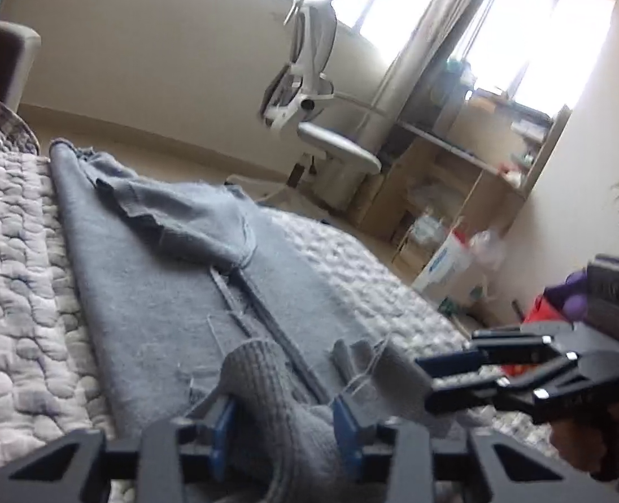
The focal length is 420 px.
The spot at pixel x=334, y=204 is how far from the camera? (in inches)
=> approx. 100.6 in
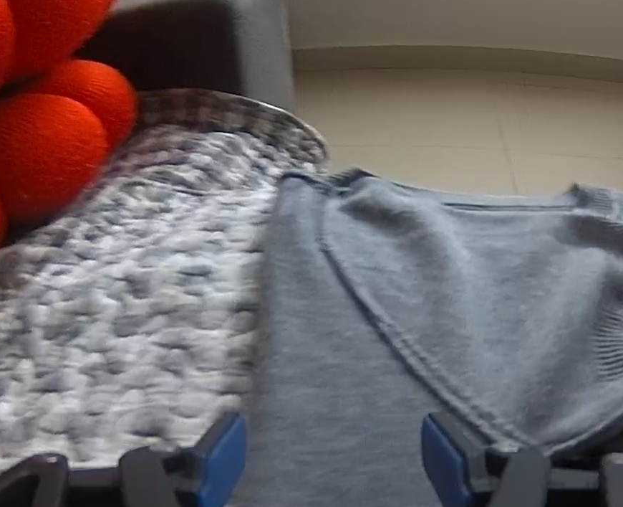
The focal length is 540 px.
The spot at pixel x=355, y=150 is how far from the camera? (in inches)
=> approx. 54.6 in
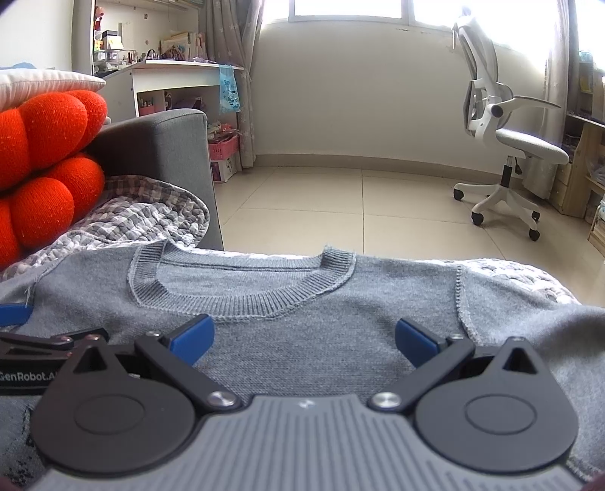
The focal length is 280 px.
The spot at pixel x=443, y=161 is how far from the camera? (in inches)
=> approx. 66.7 in
